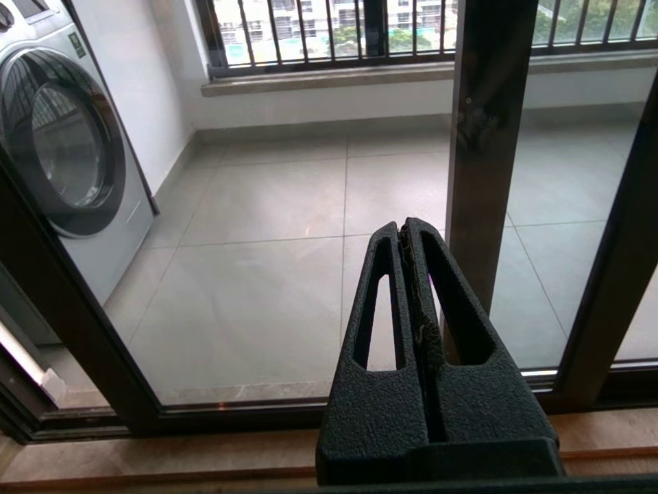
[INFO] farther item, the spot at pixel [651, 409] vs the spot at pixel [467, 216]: The spot at pixel [651, 409]
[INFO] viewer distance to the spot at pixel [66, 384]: 1286 mm
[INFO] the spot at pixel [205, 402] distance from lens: 1139 mm
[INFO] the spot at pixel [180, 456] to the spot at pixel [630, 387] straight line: 1095 mm
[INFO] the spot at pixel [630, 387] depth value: 1023 mm
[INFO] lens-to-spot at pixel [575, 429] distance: 974 mm
